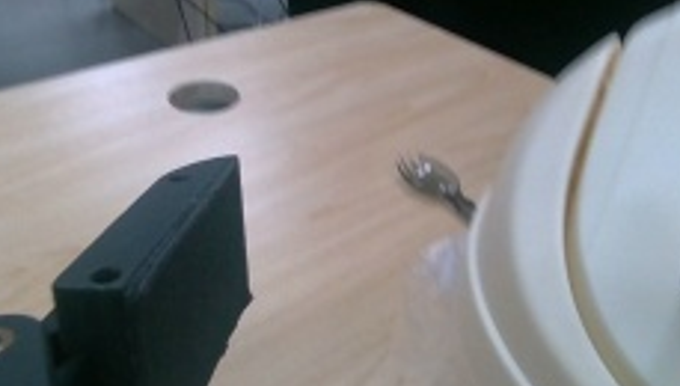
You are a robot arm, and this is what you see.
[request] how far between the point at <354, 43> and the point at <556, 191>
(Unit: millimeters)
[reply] The direct distance between the point at <354, 43> and the point at <556, 191> works out to 462 millimeters.
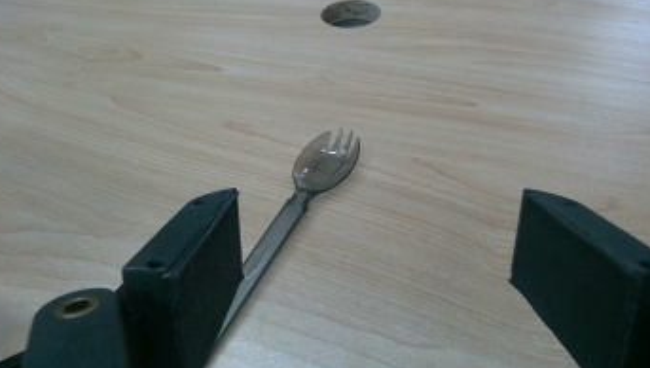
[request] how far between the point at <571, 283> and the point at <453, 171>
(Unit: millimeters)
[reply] The direct distance between the point at <571, 283> and the point at <453, 171> works out to 137 millimeters.
